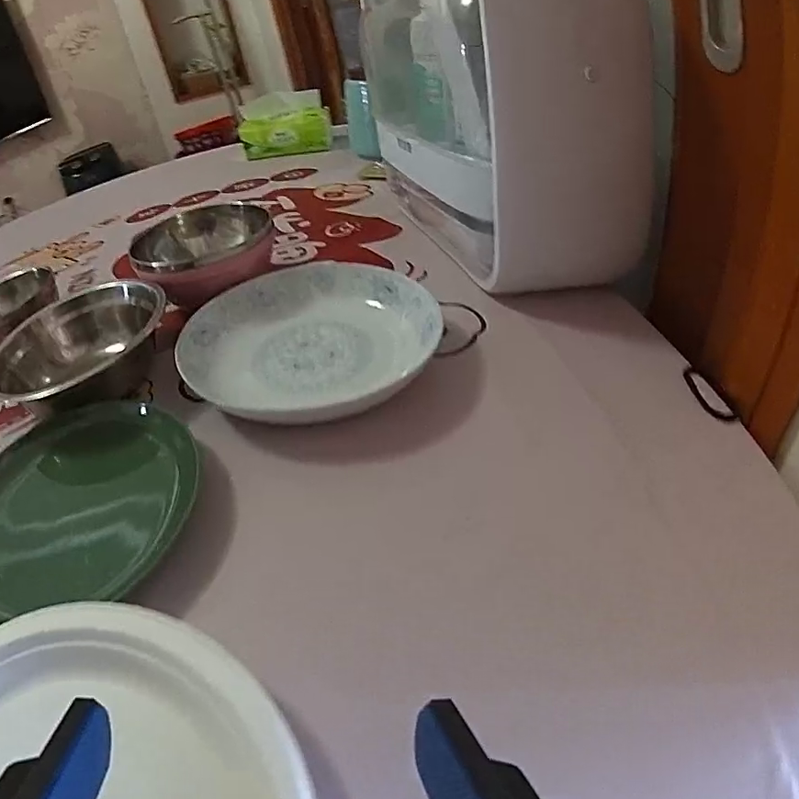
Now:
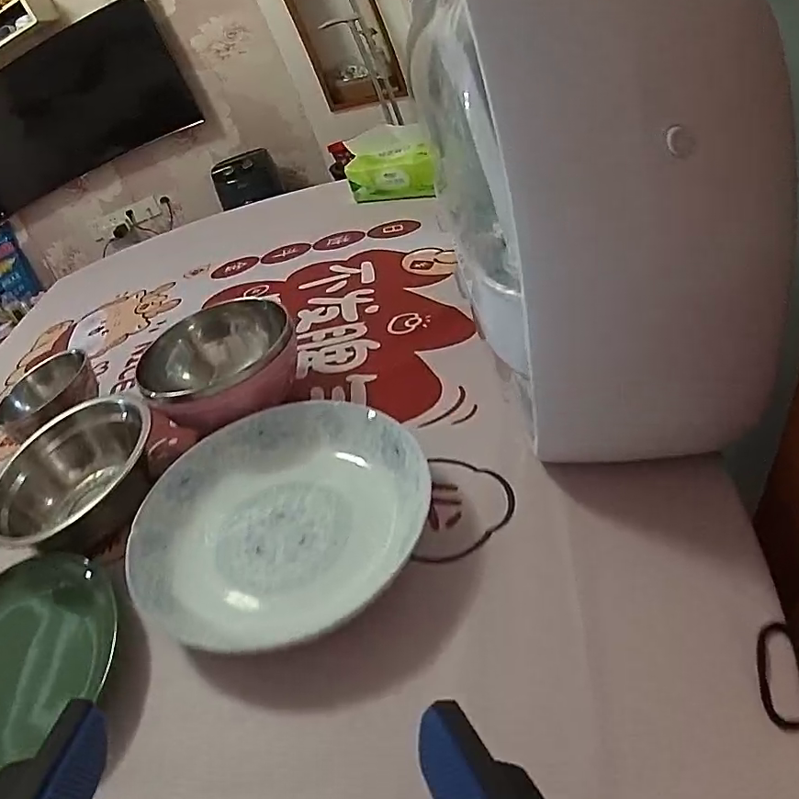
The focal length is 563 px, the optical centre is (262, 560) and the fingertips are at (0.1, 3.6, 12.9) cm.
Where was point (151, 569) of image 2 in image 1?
[202, 385]
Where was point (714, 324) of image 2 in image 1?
[610, 188]
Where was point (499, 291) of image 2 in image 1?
[473, 163]
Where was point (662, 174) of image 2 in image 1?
[583, 93]
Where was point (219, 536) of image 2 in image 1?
[254, 363]
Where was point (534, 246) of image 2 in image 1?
[507, 130]
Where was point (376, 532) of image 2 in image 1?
[395, 340]
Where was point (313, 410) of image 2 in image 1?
[304, 273]
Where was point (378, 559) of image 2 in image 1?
[405, 353]
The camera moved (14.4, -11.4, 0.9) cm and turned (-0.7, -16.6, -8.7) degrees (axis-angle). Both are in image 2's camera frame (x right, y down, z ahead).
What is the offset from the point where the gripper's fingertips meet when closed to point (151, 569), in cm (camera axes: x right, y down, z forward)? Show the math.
In image 1: (202, 385)
Lens distortion: small
Corrected for the turn = (202, 385) rotated by (0.7, 16.6, 8.7) degrees = (395, 380)
Disparity in x = 395 − 151 = 244 px
Pixels from centre = 395 − 262 = 133 px
Depth = (focal length × move right − pixels from centre × move ahead) ÷ disparity = (563 × 14.4 − 133 × 0.9) ÷ 244 = (8107.2 − 119.7) ÷ 244 = 7987.5 ÷ 244 = 32.7 cm
Right of the camera ≈ -6.6 cm
Down from the camera ≈ 0.6 cm
From the fingertips = (right, down, depth) − fingertips = (-6.6, 0.6, 32.7) − (0.1, 3.6, 12.9) = (-6.7, -3.0, 19.8) cm
Would closing now pinch that exact spot? no
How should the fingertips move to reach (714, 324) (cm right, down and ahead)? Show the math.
In image 1: (610, 188)
Lens distortion: too large to triangulate
Depth by eye ≈ 17.0 cm
Right of the camera ≈ 19.8 cm
Down from the camera ≈ -10.3 cm
From the fingertips = (right, down, depth) − fingertips = (19.8, -10.3, 17.0) − (0.1, 3.6, 12.9) = (19.7, -13.9, 4.1) cm
Would closing now pinch that exact spot? no
